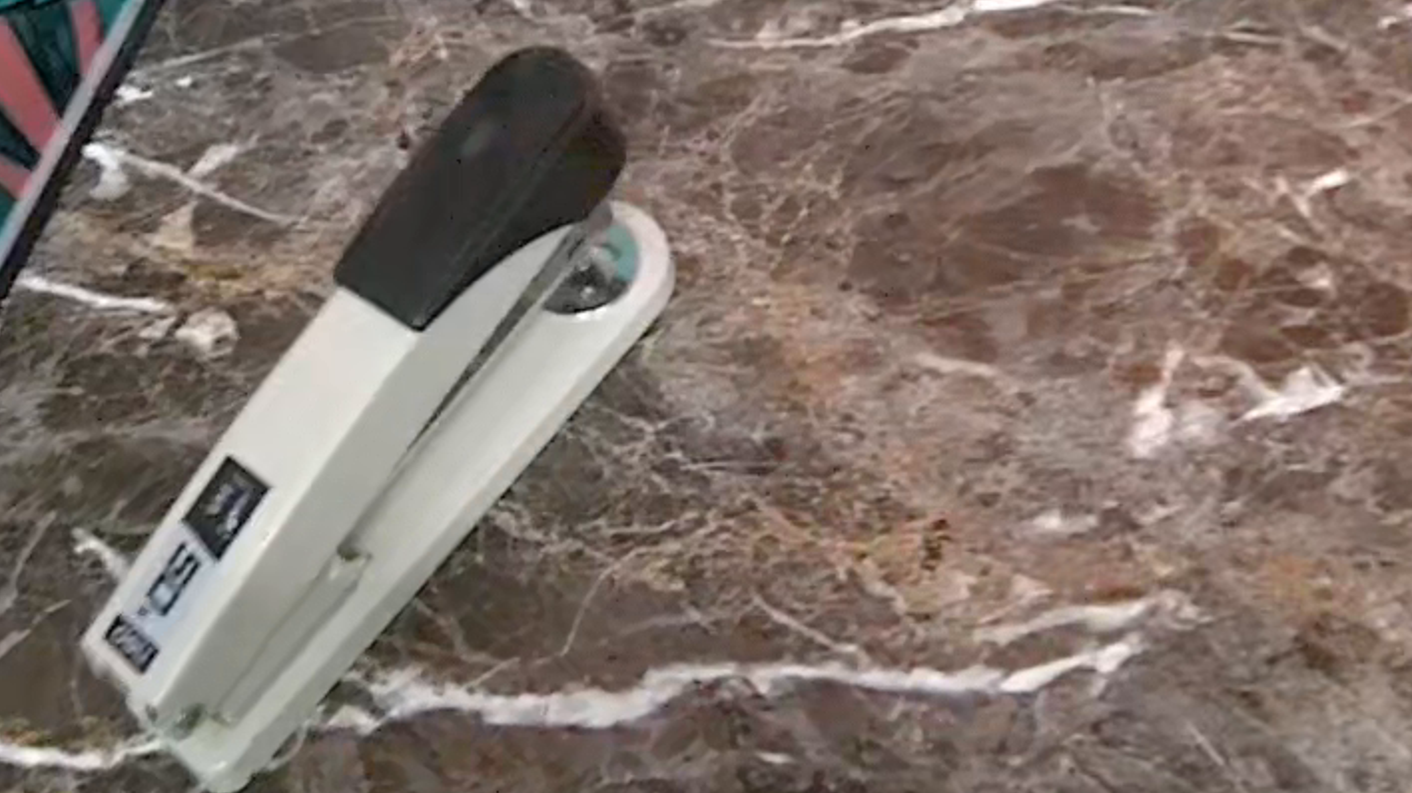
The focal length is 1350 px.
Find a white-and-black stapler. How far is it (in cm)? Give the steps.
Pixel: (495, 291)
Edge pixels: (134, 706), (617, 137)
Size in the image = √((617 - 134)² + (706 - 137)²) = 746 px
True size ≈ 14.0 cm
Distance from the camera = focal length · true size / size in the image = 1350 · 14.0 / 746 = 25.3 cm
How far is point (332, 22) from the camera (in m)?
0.384
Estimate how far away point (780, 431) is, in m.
0.292
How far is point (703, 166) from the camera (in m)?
0.335
